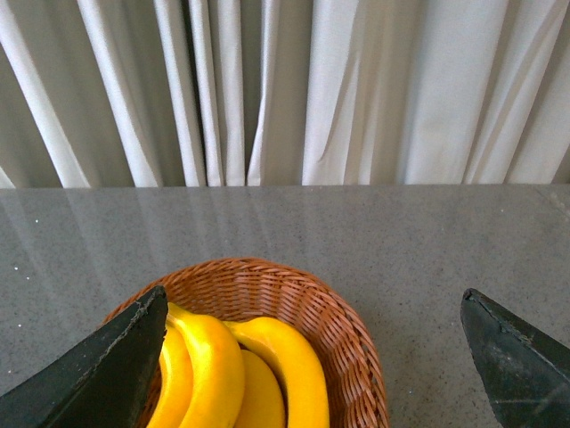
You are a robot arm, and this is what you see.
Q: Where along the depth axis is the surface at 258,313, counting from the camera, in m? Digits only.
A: 0.37
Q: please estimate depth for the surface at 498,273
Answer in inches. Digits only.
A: 17
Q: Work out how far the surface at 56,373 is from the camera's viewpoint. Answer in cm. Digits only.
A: 7
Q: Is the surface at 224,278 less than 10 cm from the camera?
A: No.
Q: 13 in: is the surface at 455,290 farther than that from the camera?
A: Yes.
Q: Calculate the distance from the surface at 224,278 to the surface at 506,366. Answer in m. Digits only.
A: 0.31
